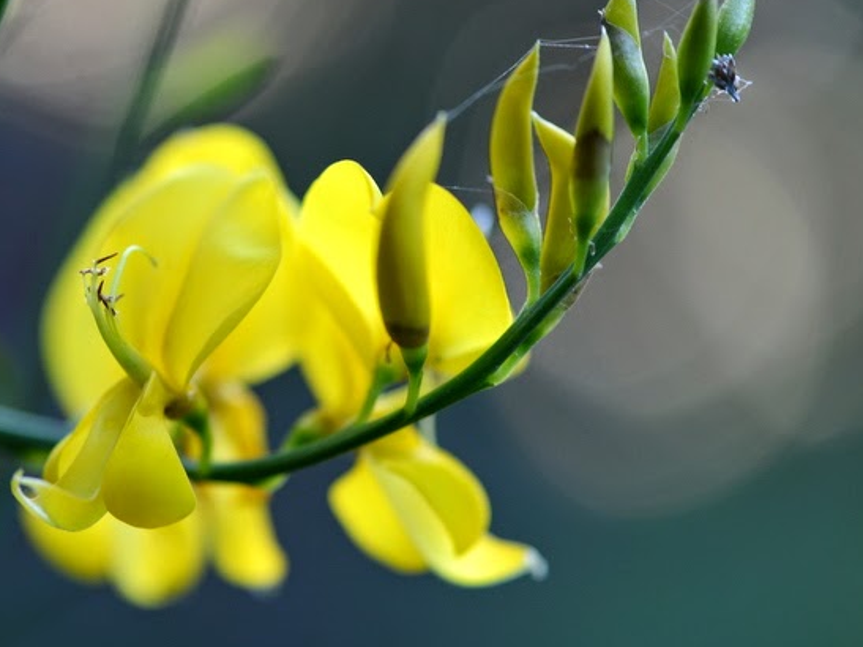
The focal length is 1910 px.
**Question:** Does the width of the yellow flower @ (355, 347) exceed 0.9 inches?
**Answer:** No

**Question:** How long do you think the yellow flower @ (355, 347) is, in inches? Reply in plain English.
**Answer:** Lengthwise, the yellow flower @ (355, 347) comes in at around 1 inch.

**Question:** What's the end-to-end length of the out-of-focus yellow blossom @ (169, 354), in inches? Reply in plain English.
**Answer:** Measured along its longest side, the out-of-focus yellow blossom @ (169, 354) is about 1 inch.

